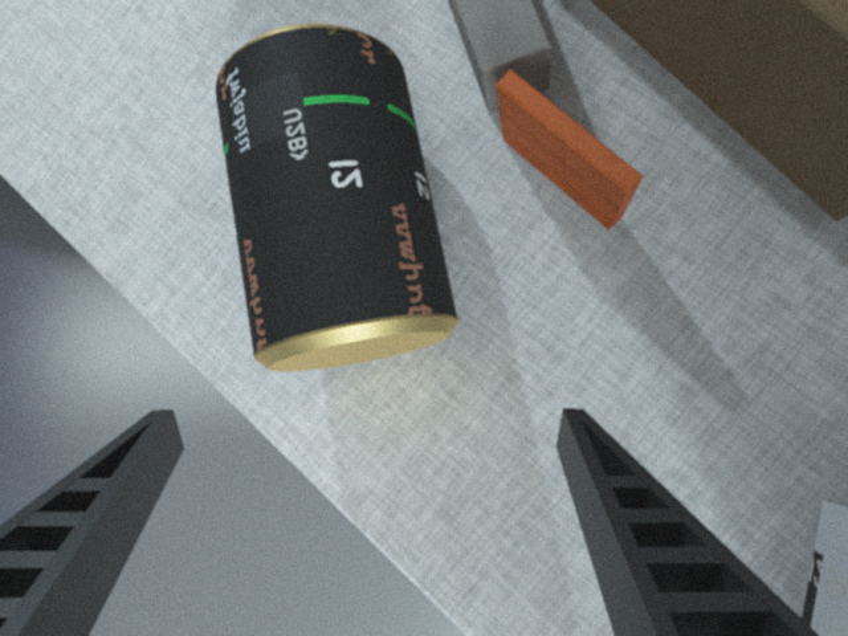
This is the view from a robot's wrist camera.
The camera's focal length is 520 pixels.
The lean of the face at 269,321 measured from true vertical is 62°.
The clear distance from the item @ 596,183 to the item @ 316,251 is 32 mm.
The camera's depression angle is 76°.
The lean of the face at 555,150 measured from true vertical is 0°.
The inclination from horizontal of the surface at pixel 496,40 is 0°.
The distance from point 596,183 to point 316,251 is 101 mm.
